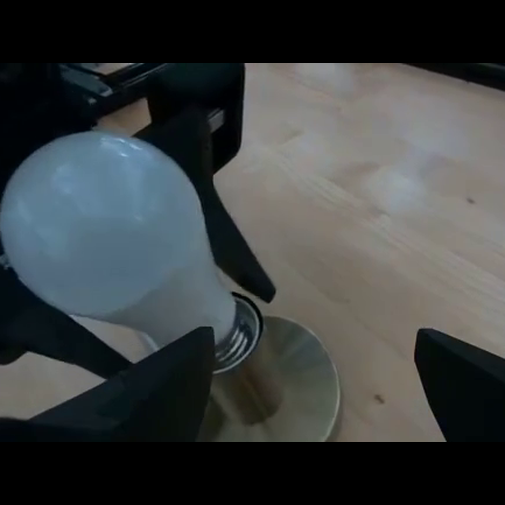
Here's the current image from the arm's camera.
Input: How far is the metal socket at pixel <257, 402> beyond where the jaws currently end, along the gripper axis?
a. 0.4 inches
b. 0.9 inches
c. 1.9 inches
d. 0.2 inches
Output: c
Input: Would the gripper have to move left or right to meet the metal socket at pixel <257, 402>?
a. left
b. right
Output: a
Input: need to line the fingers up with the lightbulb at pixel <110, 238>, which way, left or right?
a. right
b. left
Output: b
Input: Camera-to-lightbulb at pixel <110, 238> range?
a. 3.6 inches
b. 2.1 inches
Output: a
